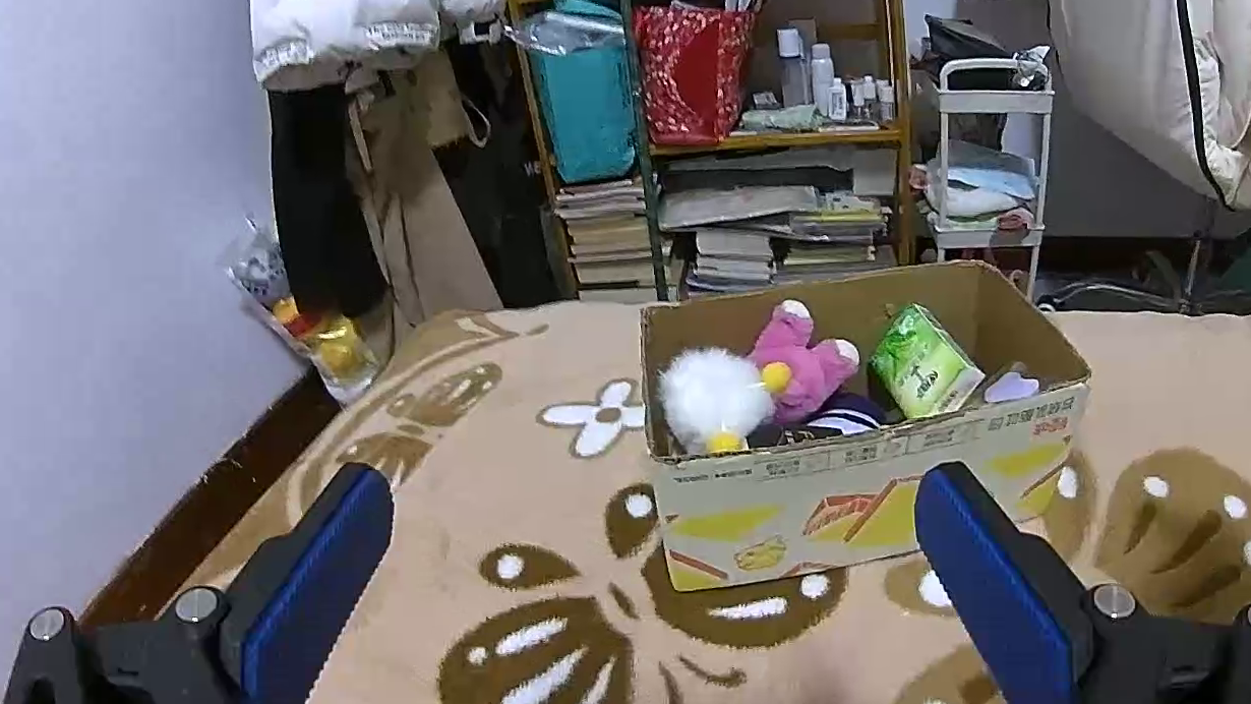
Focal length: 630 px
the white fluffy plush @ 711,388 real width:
5.3 centimetres
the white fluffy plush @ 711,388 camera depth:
32.0 centimetres
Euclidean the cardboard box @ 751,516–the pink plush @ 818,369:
11.6 centimetres
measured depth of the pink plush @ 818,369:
37.8 centimetres
